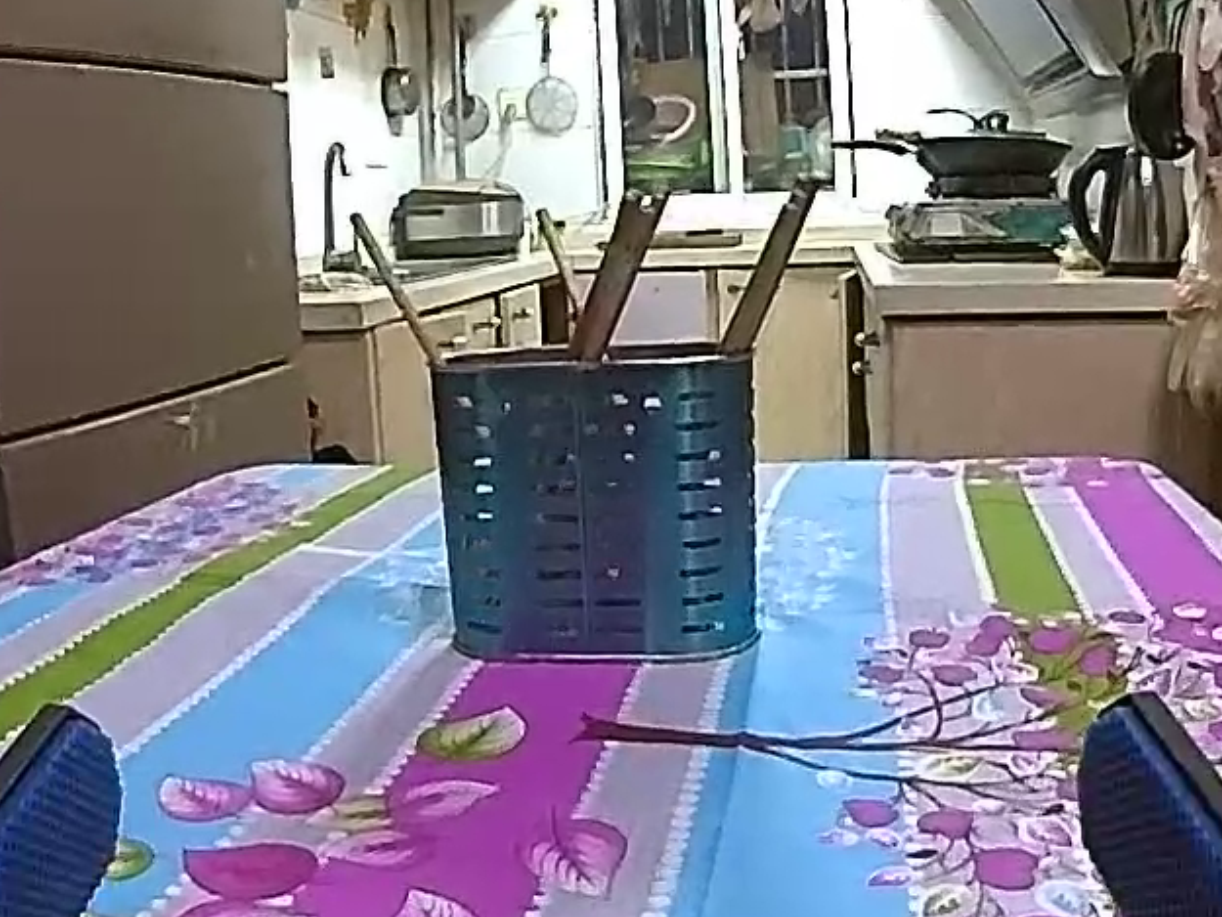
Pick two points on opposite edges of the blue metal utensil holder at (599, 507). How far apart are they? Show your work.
Actual span: about 14.4 cm
Opposite edges: (443, 507), (754, 501)
Span in pixels = sqrt((754 - 443)^2 + (507 - 501)^2) = 311 px
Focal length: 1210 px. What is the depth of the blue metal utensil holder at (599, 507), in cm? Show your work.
Distance = focal length * actual span / span in pixels = 1210 * 14.4 / 311 = 56.0 cm
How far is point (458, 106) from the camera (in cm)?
374.0
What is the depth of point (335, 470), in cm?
101.3
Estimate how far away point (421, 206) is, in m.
3.41
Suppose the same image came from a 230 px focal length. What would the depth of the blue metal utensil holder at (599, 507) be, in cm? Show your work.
Distance = focal length * actual span / span in pixels = 230 * 14.4 / 311 = 10.6 cm
